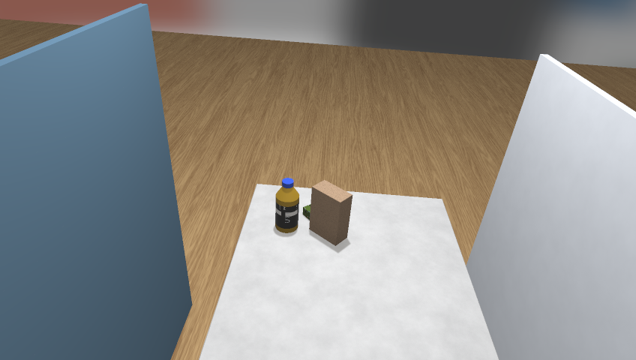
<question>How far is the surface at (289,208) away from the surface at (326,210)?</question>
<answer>Approx. 0.10 m.</answer>
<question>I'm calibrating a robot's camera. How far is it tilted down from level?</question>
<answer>Approx. 32 deg.</answer>
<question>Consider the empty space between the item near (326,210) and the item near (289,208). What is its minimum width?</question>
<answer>Approx. 0.03 m.</answer>
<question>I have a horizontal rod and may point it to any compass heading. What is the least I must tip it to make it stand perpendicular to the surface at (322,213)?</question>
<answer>Approx. 0 deg.</answer>
